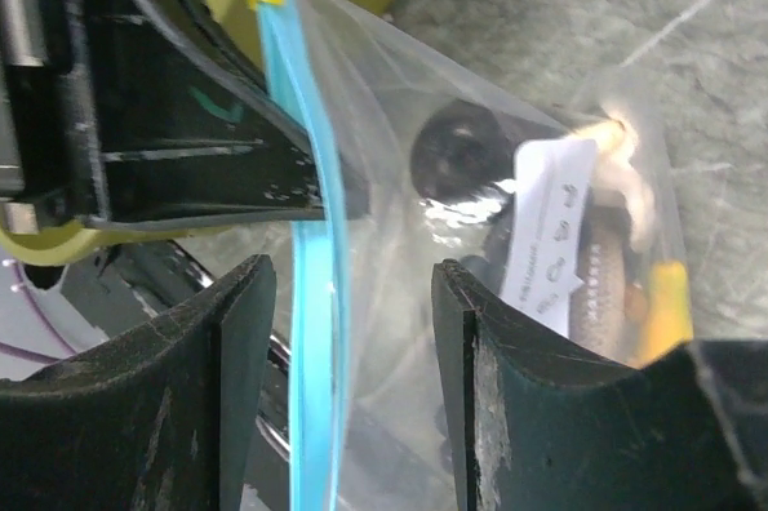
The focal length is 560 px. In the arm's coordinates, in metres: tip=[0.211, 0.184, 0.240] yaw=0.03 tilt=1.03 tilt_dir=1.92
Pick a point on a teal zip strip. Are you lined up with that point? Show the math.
Teal zip strip: pixel (320, 236)
Going straight down, the gripper lands at: (536, 254)
Error right in the picture ≈ -0.025 m
Error up in the picture ≈ 0.009 m
Picture right, in the arm's axes = (cos(yaw), sin(yaw)) = (cos(0.03), sin(0.03)) = (1.000, 0.030)
Picture up, in the arm's axes = (-sin(yaw), cos(yaw)) = (-0.030, 1.000)
Move = error right × picture right + error up × picture up = -0.025 × (1.000, 0.030) + 0.009 × (-0.030, 1.000) = (-0.025, 0.008) m
Goal = tip + move = (0.211, 0.184) + (-0.025, 0.008) = (0.186, 0.192) m
Distance to move = √((-0.025)² + 0.008²) = 0.026 m
Lined up (within 0.02 m)? 0.026 ≥ 0.02, so no
